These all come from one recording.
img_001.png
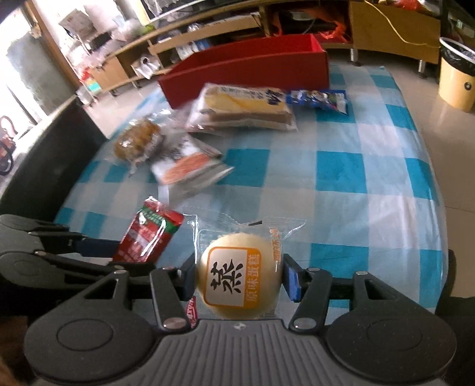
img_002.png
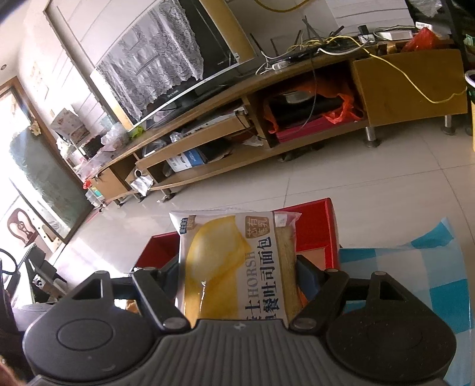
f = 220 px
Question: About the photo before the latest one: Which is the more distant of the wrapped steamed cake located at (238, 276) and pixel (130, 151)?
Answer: pixel (130, 151)

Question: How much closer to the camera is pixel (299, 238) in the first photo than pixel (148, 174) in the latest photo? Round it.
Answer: 98 centimetres

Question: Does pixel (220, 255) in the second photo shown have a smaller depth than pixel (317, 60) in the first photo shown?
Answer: yes

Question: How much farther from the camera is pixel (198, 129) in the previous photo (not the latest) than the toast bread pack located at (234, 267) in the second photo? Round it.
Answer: 14 centimetres

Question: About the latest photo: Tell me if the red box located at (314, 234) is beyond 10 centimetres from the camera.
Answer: yes

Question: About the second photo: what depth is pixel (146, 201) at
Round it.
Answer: 146 centimetres

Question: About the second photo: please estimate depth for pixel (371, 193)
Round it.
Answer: 60 centimetres

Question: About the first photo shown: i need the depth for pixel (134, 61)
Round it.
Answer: 126 centimetres

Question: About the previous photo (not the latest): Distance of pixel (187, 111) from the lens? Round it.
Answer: 28 centimetres

